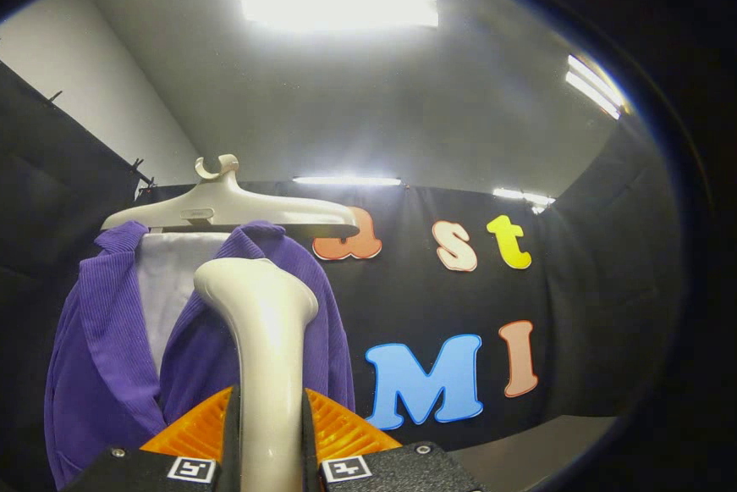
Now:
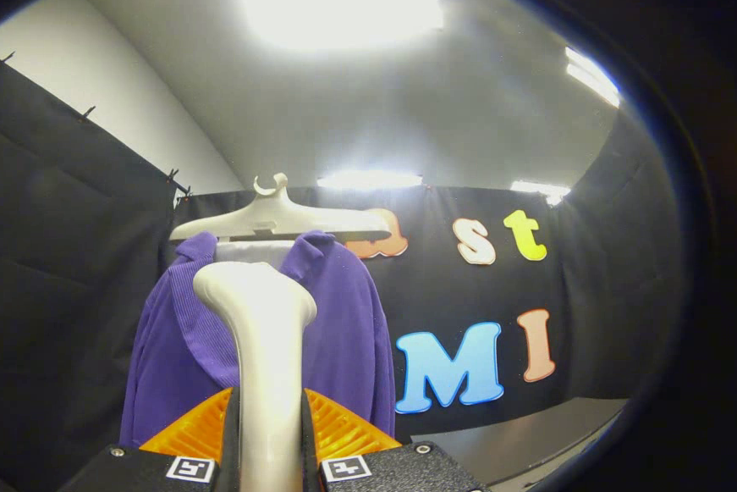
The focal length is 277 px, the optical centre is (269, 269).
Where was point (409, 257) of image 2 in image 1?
[384, 261]
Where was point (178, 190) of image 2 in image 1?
[141, 181]
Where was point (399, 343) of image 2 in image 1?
[369, 354]
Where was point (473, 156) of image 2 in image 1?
[456, 160]
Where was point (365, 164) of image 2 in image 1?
[343, 164]
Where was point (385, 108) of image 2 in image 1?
[368, 107]
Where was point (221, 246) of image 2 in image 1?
[148, 238]
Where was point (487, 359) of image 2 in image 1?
[466, 374]
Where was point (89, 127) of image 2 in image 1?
[53, 112]
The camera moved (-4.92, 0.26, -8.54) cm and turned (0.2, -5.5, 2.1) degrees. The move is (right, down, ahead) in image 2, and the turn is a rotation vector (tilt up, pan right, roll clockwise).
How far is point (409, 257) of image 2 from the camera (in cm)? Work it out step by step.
In image 1: (384, 261)
Lens distortion: too large to triangulate
Depth: about 91.7 cm
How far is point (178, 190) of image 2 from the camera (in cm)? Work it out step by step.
In image 1: (141, 181)
Lens distortion: too large to triangulate
Depth: about 142.7 cm
